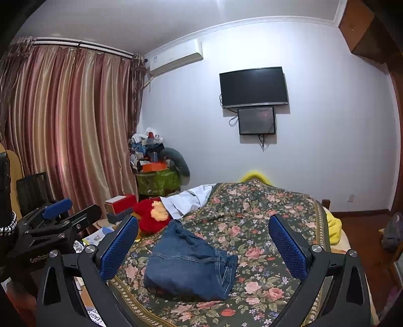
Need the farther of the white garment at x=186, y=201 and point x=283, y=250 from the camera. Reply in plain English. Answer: the white garment at x=186, y=201
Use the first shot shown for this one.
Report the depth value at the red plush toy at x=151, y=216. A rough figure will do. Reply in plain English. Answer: 790 mm from the camera.
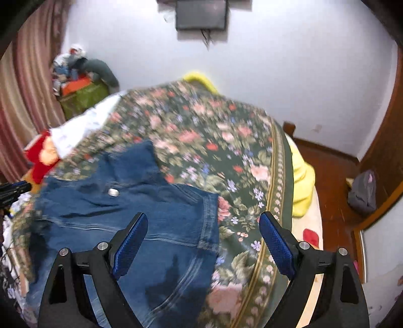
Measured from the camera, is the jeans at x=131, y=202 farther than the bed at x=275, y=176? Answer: No.
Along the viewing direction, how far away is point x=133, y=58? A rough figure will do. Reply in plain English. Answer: That's 1103 mm.
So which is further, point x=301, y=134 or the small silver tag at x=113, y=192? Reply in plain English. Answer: Looks like point x=301, y=134.
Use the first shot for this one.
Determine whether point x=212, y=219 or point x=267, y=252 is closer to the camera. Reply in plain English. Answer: It looks like point x=267, y=252 is nearer.
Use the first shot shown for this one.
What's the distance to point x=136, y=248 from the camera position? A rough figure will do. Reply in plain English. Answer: Around 522 mm.
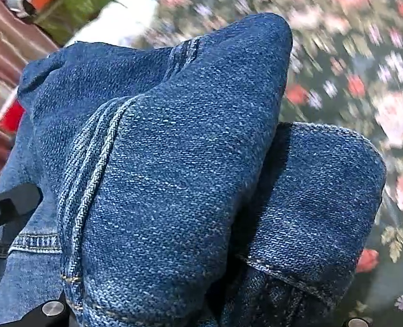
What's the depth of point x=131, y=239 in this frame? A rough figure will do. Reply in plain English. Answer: 60 mm from the camera.
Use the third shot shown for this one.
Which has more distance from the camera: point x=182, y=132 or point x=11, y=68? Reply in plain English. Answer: It's point x=11, y=68.
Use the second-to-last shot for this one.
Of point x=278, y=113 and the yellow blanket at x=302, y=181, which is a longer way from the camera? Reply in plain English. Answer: Point x=278, y=113 is the farther one.
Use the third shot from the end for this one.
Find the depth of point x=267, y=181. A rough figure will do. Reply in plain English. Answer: About 1689 mm from the camera.
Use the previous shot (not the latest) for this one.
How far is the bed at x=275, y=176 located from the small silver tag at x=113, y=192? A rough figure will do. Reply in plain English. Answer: The distance is about 377 mm.
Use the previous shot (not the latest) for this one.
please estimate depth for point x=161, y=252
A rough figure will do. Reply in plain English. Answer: That's 219 mm.
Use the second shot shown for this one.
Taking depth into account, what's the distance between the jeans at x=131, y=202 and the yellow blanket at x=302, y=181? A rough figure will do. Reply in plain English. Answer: roughly 406 mm
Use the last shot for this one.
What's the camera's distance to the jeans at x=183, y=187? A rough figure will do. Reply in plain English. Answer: Around 63 mm.
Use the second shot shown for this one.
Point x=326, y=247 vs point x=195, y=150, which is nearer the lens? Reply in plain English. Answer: Point x=195, y=150 is closer.
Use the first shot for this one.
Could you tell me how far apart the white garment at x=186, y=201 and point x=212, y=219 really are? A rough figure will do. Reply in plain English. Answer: About 267 mm.
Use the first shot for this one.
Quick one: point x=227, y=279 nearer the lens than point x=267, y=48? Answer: Yes.
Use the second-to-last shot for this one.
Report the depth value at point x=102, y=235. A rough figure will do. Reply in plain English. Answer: It's about 243 mm away.
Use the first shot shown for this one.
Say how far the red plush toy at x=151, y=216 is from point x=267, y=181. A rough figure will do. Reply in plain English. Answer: Around 1368 mm, point to point.
